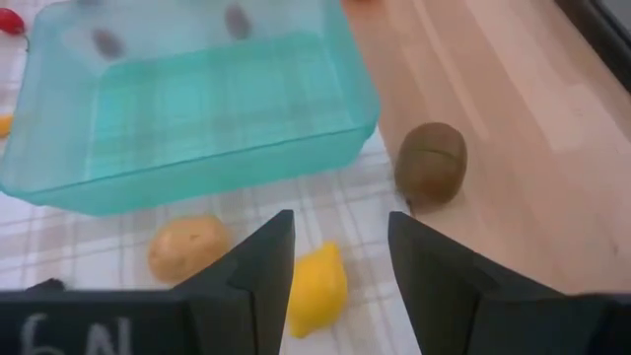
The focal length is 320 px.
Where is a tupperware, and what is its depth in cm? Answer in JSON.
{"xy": [197, 107], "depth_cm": 30.6}
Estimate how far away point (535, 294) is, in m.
0.055
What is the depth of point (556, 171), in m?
0.267
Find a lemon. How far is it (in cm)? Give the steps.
Pixel: (315, 286)
Endpoints: (317, 248), (317, 329)
Size in the image = 329 - 248 = 81 px
Actual size: about 4.9 cm
Distance from the camera = focal length * actual size / size in the image = 320 * 4.9 / 81 = 19.4 cm
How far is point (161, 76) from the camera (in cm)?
32.4
